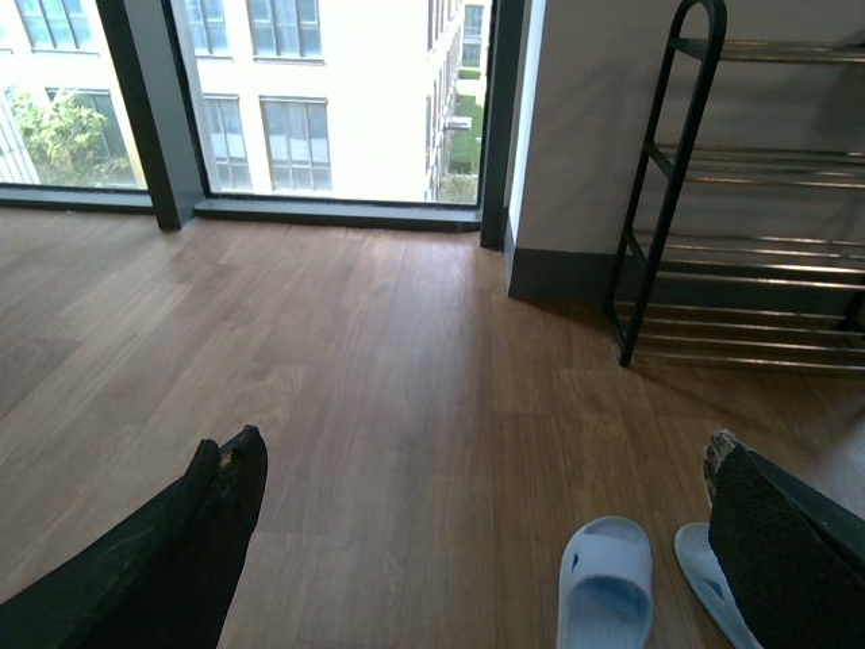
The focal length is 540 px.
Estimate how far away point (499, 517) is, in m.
0.683
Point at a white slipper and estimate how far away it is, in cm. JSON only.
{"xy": [604, 578], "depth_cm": 53.8}
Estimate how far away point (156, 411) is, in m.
0.839
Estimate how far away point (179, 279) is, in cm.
120.3
